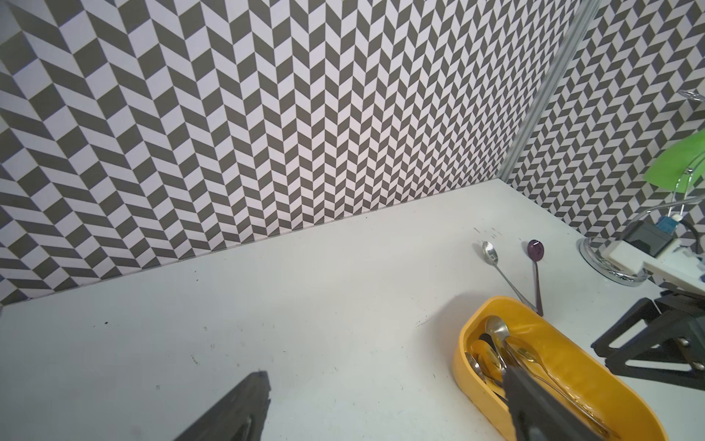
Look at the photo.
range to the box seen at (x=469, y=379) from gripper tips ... 29.4 cm
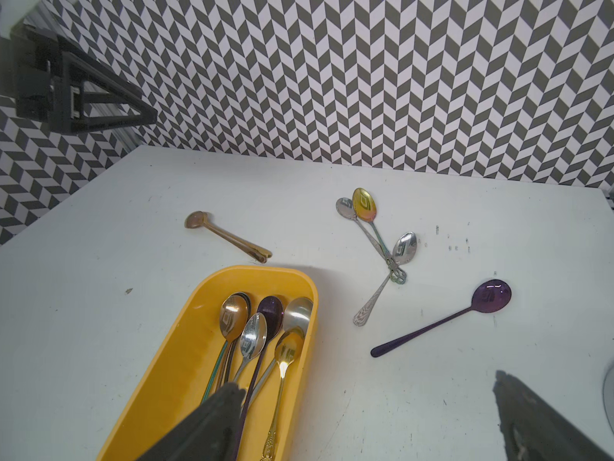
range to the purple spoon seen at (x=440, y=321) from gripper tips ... 29.3 cm
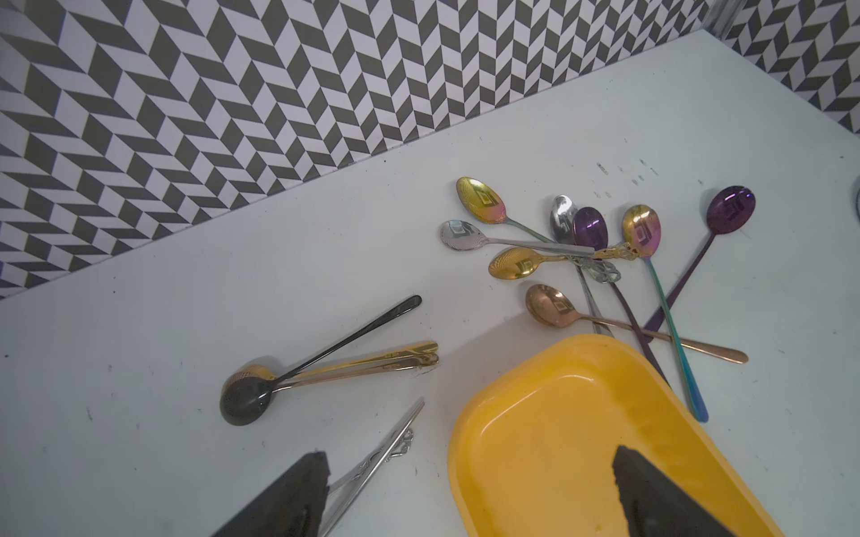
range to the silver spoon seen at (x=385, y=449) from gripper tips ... 20.3 cm
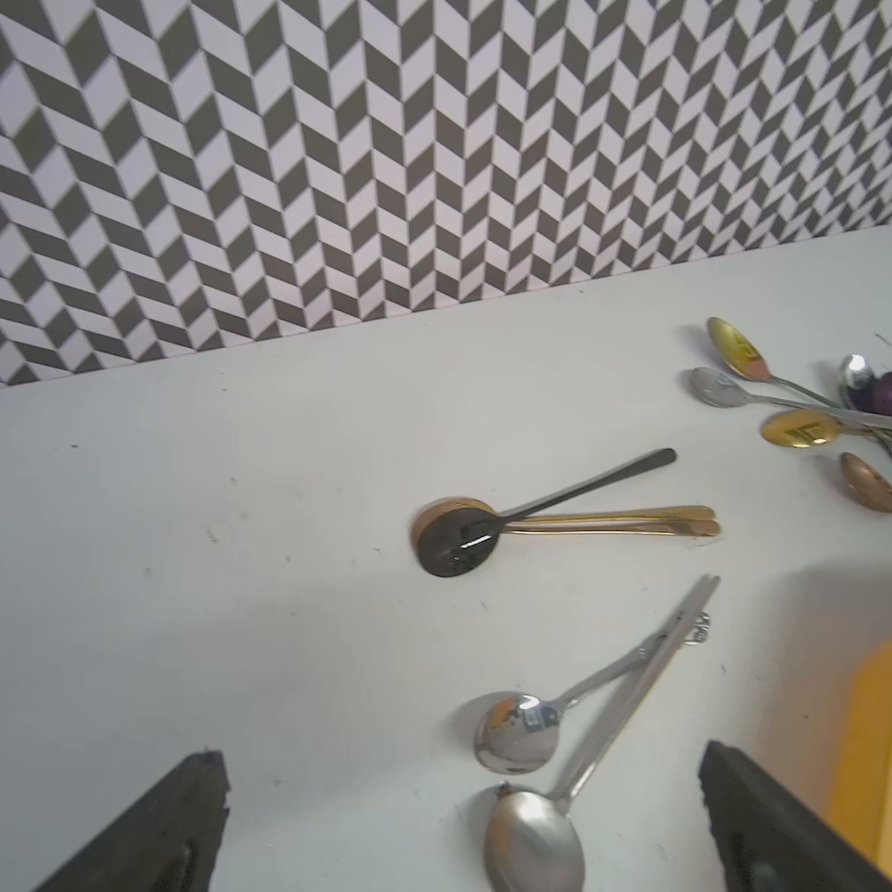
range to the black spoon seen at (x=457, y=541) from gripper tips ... 22.8 cm
